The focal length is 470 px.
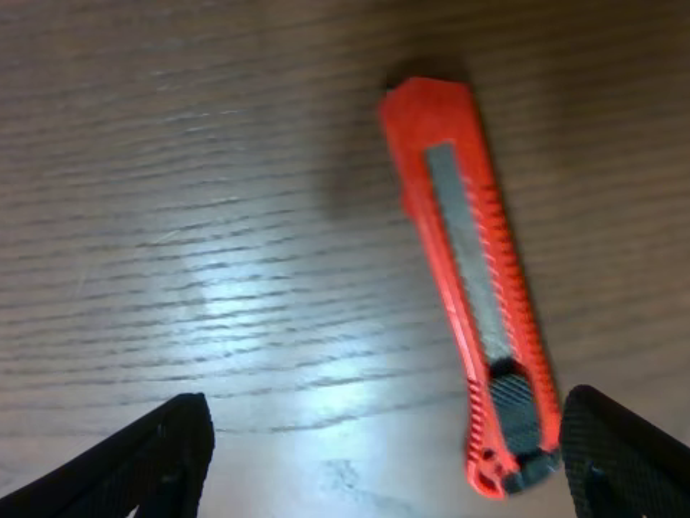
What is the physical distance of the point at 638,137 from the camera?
12.7cm

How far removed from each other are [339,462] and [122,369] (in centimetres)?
8.6

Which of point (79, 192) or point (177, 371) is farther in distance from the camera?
point (177, 371)

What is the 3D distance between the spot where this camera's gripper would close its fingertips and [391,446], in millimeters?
88

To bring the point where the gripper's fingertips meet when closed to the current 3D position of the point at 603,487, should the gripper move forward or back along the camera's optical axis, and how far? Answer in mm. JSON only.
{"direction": "back", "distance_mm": 17}

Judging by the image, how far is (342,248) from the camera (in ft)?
0.482

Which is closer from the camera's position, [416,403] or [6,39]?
[6,39]

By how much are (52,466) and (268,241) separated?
13.1 centimetres

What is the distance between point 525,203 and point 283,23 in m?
0.085

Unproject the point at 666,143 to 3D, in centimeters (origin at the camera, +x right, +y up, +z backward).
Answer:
(9.3, 3.4, -12.7)

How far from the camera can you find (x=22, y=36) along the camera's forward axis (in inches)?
5.17

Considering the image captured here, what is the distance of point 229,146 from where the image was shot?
0.138 m

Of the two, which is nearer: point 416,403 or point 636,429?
point 636,429

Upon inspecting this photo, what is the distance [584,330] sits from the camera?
0.151m

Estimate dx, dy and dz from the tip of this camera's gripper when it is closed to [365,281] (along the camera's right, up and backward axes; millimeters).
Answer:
(-1, 27, -56)

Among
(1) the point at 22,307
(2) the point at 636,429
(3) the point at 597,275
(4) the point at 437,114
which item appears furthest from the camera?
(1) the point at 22,307

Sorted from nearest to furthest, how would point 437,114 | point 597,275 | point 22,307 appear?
point 437,114
point 597,275
point 22,307

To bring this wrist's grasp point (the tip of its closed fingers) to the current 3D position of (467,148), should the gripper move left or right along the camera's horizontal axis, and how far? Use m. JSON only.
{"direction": "right", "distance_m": 0.026}

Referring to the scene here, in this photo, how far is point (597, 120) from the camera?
0.126 meters

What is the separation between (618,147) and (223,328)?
0.136m

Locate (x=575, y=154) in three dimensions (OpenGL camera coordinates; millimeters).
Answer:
(67, 30, -130)

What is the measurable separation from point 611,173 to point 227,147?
0.371ft

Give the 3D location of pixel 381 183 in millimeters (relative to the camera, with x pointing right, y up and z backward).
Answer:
(11, 22, -138)

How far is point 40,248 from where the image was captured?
155 mm

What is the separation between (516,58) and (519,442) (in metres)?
0.122

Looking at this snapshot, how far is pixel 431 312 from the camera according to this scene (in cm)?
15.3

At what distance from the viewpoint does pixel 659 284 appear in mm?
143
